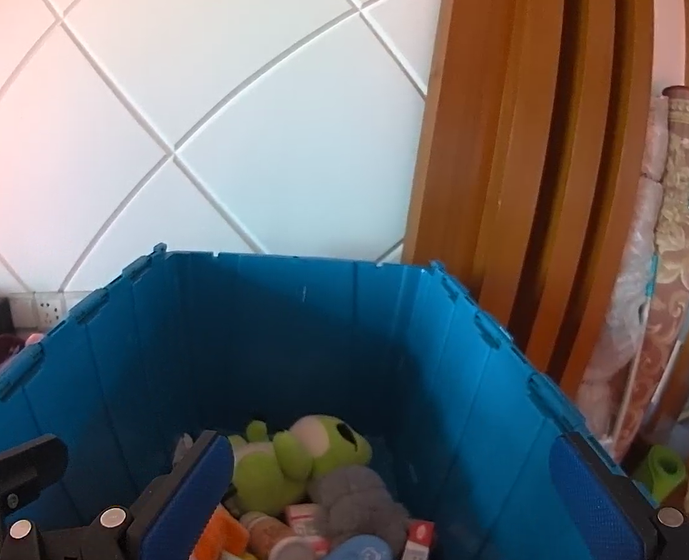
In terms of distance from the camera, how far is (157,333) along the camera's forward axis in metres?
0.434

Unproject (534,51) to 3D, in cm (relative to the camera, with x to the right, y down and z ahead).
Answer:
(29.6, -39.0, 50.1)

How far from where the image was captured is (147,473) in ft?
1.178

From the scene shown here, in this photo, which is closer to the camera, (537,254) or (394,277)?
(394,277)

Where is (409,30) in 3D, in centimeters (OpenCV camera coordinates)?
(10.2, -46.2, 59.5)

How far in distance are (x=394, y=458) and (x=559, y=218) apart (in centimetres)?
49.6

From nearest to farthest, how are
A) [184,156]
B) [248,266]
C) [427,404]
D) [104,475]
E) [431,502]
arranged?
[104,475] < [431,502] < [427,404] < [248,266] < [184,156]

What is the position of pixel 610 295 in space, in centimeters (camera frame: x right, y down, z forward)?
(56.9, 1.9, 68.9)

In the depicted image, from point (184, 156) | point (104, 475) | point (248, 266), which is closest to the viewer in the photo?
point (104, 475)

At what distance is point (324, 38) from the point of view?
0.579m

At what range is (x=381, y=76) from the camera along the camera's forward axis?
2.030 feet

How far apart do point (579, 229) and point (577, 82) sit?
0.282 m

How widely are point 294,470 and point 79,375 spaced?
10.00 inches

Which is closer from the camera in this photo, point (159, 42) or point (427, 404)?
point (427, 404)

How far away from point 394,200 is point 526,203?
0.238 m

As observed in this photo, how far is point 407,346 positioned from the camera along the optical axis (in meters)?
0.524

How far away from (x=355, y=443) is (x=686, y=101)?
1036 millimetres

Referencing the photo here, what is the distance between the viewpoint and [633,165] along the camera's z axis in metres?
0.596

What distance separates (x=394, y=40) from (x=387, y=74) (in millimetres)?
70

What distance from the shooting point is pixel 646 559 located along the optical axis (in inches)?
1.65

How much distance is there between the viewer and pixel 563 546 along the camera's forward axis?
0.527 feet

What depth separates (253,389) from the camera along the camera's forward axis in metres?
0.544

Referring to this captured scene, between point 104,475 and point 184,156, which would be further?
point 184,156
